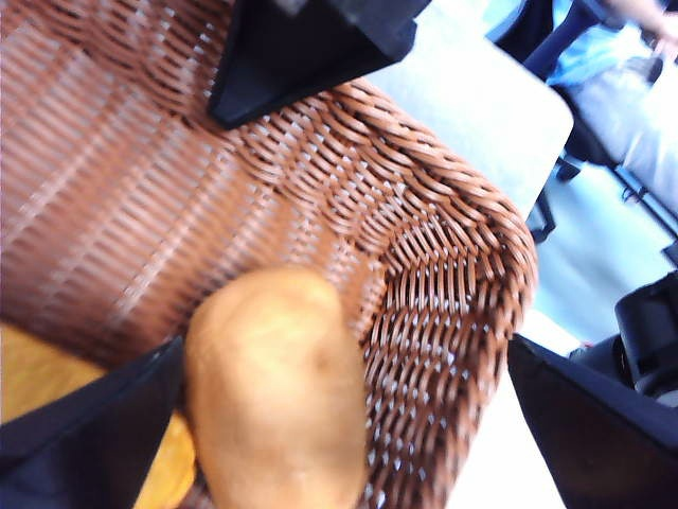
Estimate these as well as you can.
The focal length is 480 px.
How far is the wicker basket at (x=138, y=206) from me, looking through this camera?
~8.2 inches
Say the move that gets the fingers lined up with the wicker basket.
3.5 inches left, 0.7 inches up
